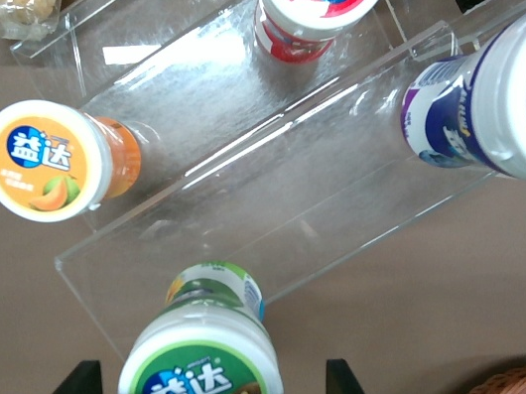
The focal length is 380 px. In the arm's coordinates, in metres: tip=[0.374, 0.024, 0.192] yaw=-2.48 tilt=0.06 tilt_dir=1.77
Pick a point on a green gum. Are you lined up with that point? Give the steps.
Green gum: pixel (202, 386)
Going straight down, the gripper lands at: (217, 364)
Offset right in the picture ~ -0.001 m
Offset up in the picture ~ 0.010 m, ignoring height (the point only appears below the landing spot because of the viewpoint)
Picture right, in the arm's axes = (cos(yaw), sin(yaw)) = (cos(-2.48), sin(-2.48)) = (-0.789, -0.614)
Picture up, in the arm's axes = (-sin(yaw), cos(yaw)) = (0.614, -0.789)
Move = offset right * picture right + offset up * picture up = -0.001 * (-0.789, -0.614) + 0.010 * (0.614, -0.789) = (0.007, -0.007) m
Target = tip + move = (0.374, 0.024) + (0.007, -0.007) = (0.381, 0.017) m
Length of the move = sqrt(0.007**2 + (-0.007)**2) = 0.010 m
Lined up (within 0.02 m)? 0.010 < 0.02, so yes
